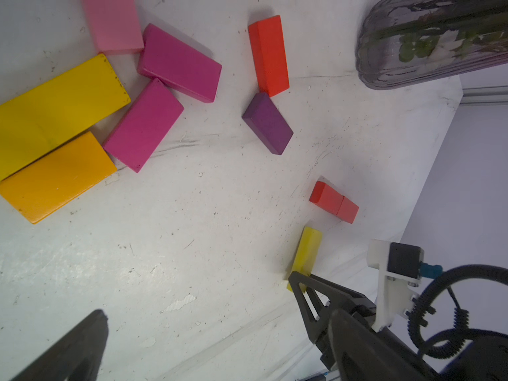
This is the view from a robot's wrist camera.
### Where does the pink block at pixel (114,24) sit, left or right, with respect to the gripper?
Hmm, left.

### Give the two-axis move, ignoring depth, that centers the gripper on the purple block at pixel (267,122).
About 4.6 cm to the right and 4.9 cm up.

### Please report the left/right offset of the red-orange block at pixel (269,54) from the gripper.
That's 4.4 cm to the right.

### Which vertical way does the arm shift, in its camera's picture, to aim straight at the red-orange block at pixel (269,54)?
Up.

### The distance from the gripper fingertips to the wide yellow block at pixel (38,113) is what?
14.5 cm in a straight line.

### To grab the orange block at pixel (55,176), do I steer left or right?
Left, I think.

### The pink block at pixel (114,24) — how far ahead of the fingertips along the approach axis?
I'd say 10.3 cm.

